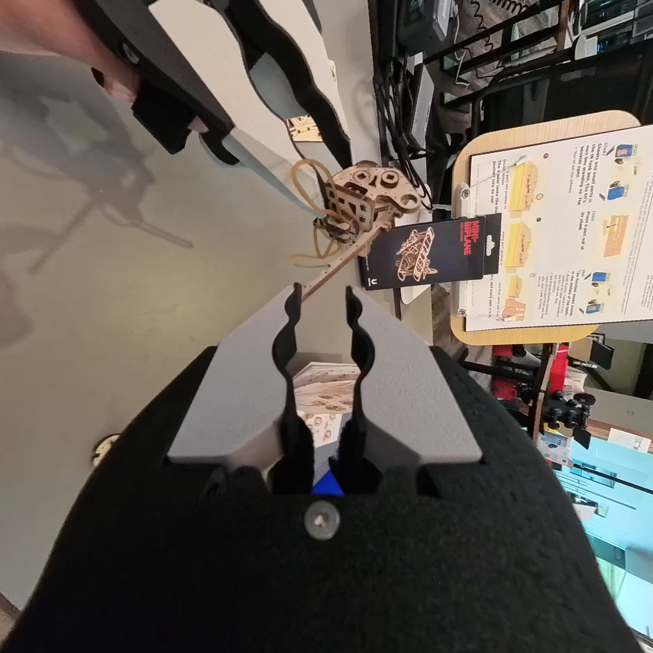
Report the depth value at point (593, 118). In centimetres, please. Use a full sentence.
Along the camera's viewing axis, point (593, 118) is 38.3 cm out.
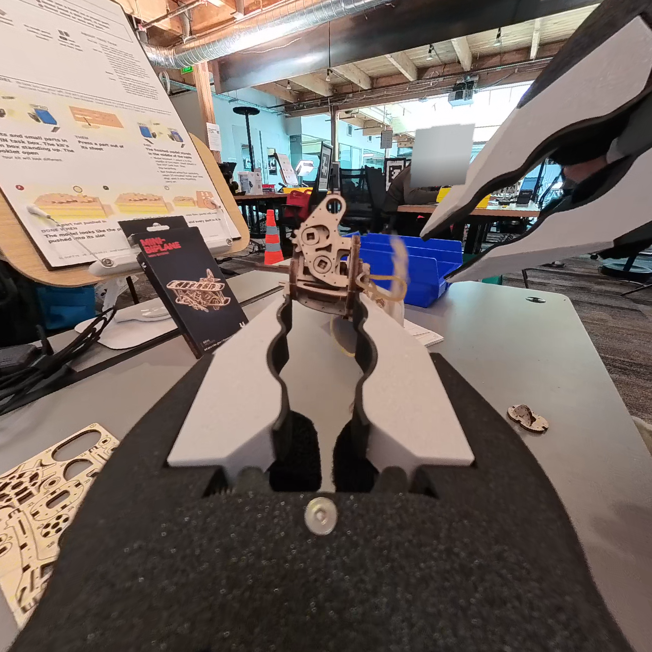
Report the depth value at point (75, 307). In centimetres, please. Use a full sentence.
Along the camera's viewing axis, point (75, 307) is 179.9 cm out.
